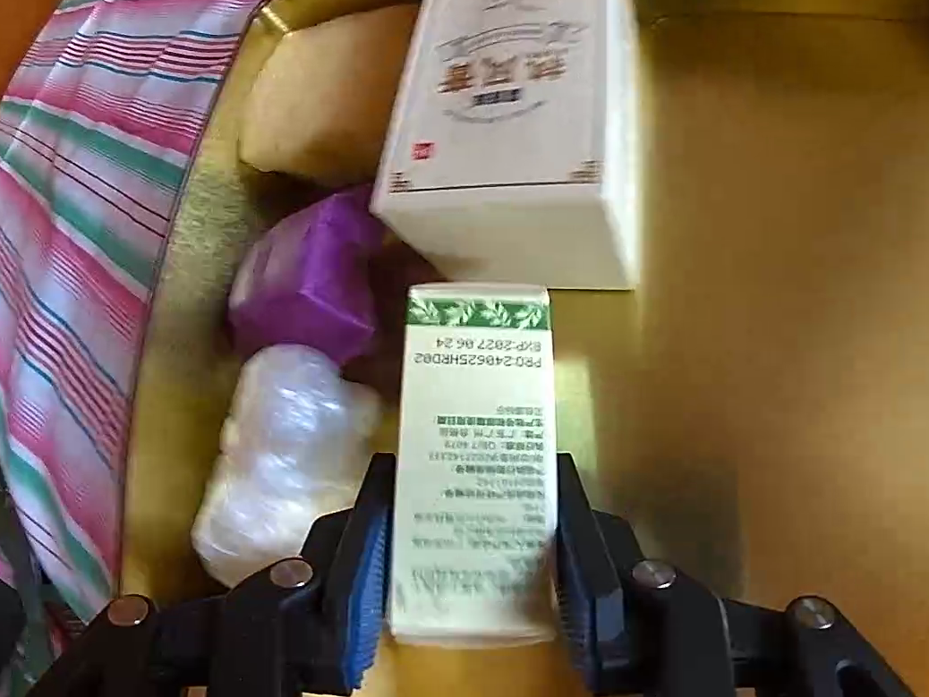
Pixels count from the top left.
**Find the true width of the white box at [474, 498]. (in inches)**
Approx. 1.1 in

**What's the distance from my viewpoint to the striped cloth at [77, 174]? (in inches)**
Approx. 10.2 in

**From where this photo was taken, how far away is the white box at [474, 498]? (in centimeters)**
Approx. 9.1 cm

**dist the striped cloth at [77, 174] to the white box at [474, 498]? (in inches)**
Approx. 12.4 in

